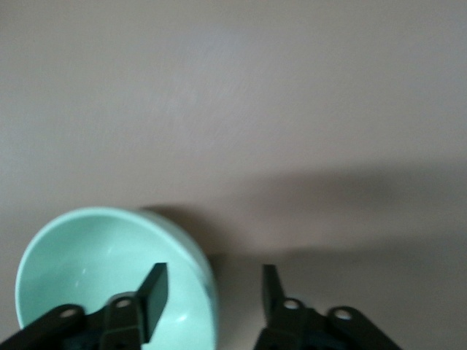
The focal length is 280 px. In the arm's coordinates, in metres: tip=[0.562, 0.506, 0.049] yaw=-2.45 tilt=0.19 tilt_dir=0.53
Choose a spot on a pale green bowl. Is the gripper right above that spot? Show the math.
Pale green bowl: at (93, 254)
Going straight down, the gripper lands at: (232, 250)
Error right in the image ≈ -0.101 m
Error up in the image ≈ -0.002 m
Image right, in the arm's axes = (cos(yaw), sin(yaw)) = (cos(-2.45), sin(-2.45)) = (-0.770, -0.638)
Image up, in the arm's axes = (-sin(yaw), cos(yaw)) = (0.638, -0.770)
Move = error right × image right + error up × image up = -0.101 × (-0.770, -0.638) + (-0.002) × (0.638, -0.770) = (0.076, 0.066) m
New position = tip + move = (0.562, 0.506) + (0.076, 0.066) = (0.638, 0.572) m
Length of the move = √(0.076² + 0.066²) = 0.101 m
Lined up (within 0.02 m)? 0.101 ≥ 0.02, so no
